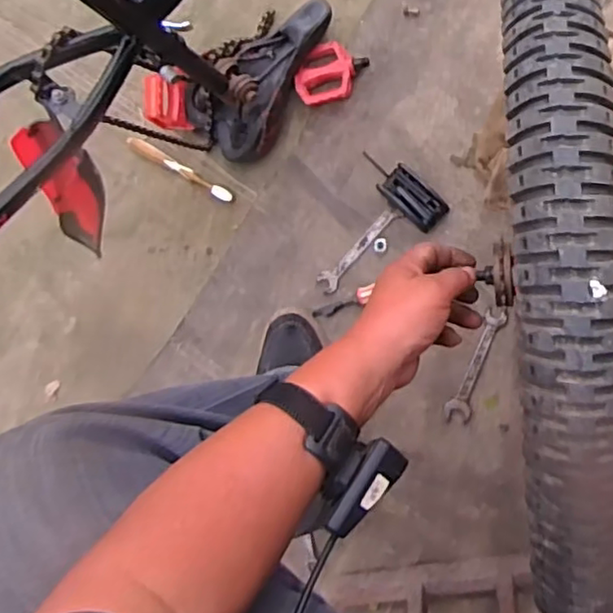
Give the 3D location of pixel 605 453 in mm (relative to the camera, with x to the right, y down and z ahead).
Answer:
(136, 66, 281)

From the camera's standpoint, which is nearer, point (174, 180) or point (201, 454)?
point (201, 454)

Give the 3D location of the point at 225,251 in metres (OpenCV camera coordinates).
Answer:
(-0.105, -0.077, 0.877)

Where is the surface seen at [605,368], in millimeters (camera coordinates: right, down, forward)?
(133, 27, 271)

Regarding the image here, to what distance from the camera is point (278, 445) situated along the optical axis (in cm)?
41.9

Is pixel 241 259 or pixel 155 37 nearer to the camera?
pixel 155 37

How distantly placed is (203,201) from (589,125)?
2.152ft

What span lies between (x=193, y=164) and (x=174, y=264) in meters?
0.14

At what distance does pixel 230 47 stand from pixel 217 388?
1.374 ft

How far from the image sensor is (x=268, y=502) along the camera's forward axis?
1.317ft

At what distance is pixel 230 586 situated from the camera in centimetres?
37.9

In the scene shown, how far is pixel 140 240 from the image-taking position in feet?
3.02

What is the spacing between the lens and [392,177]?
0.78m

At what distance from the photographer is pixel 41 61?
56.6 centimetres

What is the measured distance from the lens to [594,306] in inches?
10.54

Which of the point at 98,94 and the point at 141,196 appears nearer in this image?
the point at 98,94

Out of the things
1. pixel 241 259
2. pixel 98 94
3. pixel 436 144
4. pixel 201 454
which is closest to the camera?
pixel 201 454

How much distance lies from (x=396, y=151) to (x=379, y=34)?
0.15 metres

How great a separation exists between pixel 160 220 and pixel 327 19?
352 millimetres

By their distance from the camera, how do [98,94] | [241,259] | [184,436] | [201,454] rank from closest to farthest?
[201,454] → [184,436] → [98,94] → [241,259]

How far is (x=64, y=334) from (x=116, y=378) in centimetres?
10.3

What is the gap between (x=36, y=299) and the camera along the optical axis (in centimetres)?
96.4

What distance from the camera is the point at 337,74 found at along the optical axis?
79.6 cm
